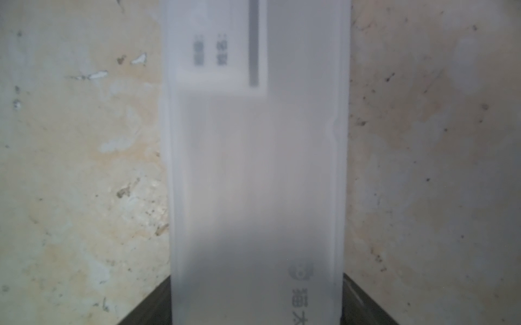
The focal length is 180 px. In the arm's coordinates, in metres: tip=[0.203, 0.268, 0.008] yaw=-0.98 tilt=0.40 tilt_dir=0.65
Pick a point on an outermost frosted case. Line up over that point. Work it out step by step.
Outermost frosted case: pixel (257, 57)
Spot straight below the gripper: (258, 276)
Error right in the picture ≈ -0.002 m
Error up in the picture ≈ 0.101 m
Picture right, in the arm's axes = (cos(yaw), sin(yaw)) = (cos(-0.98), sin(-0.98)) = (0.557, -0.830)
Picture up, in the arm's axes = (-sin(yaw), cos(yaw)) = (0.830, 0.557)
Move = error right × picture right + error up × picture up = -0.002 × (0.557, -0.830) + 0.101 × (0.830, 0.557) = (0.083, 0.058) m
Goal = tip + move = (0.203, 0.268) + (0.083, 0.058) = (0.286, 0.326) m
Distance to move = √(0.083² + 0.058²) = 0.101 m
Lined up before moving (within 0.02 m)? 0.101 ≥ 0.02, so no
